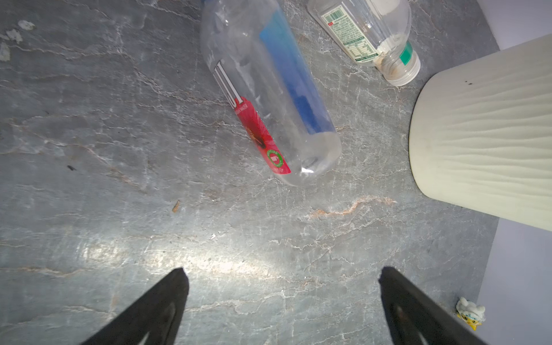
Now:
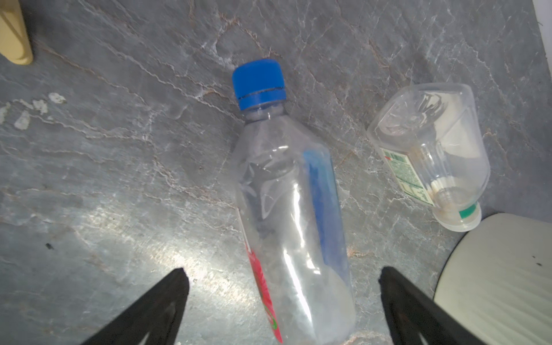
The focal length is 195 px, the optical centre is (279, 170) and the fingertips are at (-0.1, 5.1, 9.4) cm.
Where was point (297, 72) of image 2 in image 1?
out of view
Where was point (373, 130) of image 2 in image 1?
[312, 8]
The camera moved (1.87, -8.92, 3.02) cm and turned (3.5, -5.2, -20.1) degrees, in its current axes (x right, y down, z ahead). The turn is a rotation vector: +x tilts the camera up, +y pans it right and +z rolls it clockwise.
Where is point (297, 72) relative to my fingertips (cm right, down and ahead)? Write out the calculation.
Match in image 1: out of view, so can't triangulate
Depth by eye: about 15.9 cm
Right of the camera: about 1.5 cm
Down from the camera: about -7.4 cm
Offset = (right, down, depth) - fingertips = (1.5, -7.4, 15.9) - (-0.1, 5.1, 9.4) = (1.6, -12.5, 6.5) cm
Would closing now pinch that exact spot? no
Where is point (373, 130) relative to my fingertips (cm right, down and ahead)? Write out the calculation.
Match in image 1: (312, 8)
Lens distortion: small, but non-square pixels can throw off triangulation
Depth by eye: about 17.4 cm
Right of the camera: about 8.4 cm
Down from the camera: about -3.3 cm
Offset = (right, down, depth) - fingertips = (8.4, -3.3, 17.4) - (-0.1, 5.1, 9.4) = (8.5, -8.4, 8.0) cm
Would closing now pinch that exact spot? no
